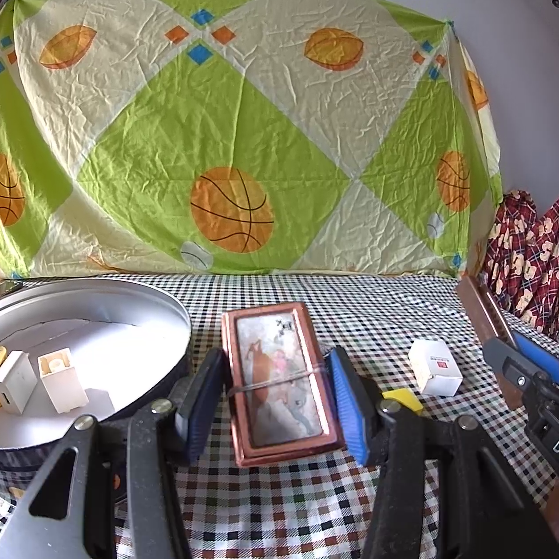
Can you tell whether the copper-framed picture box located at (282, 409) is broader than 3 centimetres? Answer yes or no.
Yes

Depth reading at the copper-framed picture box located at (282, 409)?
Roughly 9.9 centimetres

